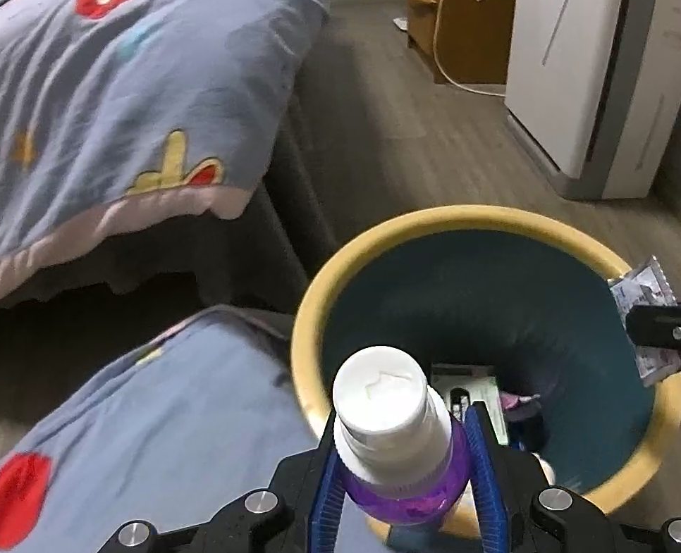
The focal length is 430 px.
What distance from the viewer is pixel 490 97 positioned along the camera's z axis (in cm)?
116.8

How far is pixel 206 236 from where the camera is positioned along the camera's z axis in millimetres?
442

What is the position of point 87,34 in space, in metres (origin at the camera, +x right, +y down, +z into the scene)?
(-0.238, -0.220, 0.299)

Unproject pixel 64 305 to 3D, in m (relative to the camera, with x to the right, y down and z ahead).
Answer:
(-0.526, 0.041, 0.700)

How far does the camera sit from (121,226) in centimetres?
30.9

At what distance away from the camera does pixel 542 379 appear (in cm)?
40.8

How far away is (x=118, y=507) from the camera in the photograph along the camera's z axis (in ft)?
0.748

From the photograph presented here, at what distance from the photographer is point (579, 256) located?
1.016 ft

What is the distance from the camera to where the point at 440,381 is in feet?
1.425

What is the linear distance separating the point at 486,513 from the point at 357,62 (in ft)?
5.320

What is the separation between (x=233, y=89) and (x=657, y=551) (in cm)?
30.7

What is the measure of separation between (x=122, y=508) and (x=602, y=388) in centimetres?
38.2

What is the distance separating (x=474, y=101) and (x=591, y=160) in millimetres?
529

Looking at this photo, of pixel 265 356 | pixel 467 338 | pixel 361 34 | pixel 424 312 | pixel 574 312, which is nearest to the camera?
pixel 265 356

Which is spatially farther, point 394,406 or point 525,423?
point 525,423

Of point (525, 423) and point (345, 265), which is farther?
point (525, 423)

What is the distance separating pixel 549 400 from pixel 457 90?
108.1 cm

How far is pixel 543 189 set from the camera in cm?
81.7

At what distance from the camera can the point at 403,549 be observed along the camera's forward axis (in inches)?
7.57

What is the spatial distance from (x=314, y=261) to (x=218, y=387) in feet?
0.875

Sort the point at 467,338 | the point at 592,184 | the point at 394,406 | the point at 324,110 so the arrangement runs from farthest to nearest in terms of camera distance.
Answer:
the point at 324,110 → the point at 592,184 → the point at 467,338 → the point at 394,406

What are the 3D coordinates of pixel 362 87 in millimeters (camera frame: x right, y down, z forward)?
(52, -593, 1267)
